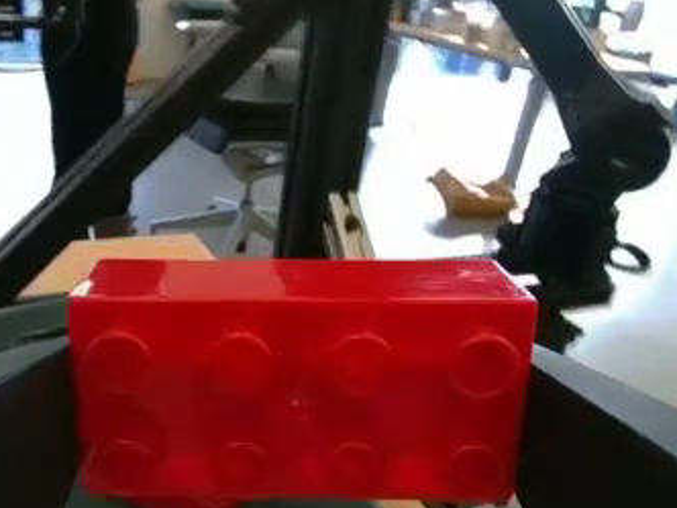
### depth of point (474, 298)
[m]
0.093 m.

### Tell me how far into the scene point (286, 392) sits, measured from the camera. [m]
0.092 m.

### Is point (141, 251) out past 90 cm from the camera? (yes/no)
No.

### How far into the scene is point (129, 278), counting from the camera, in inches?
3.8 in.

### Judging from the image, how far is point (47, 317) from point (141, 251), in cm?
23.7 cm.

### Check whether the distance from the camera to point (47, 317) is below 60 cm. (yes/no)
Yes.

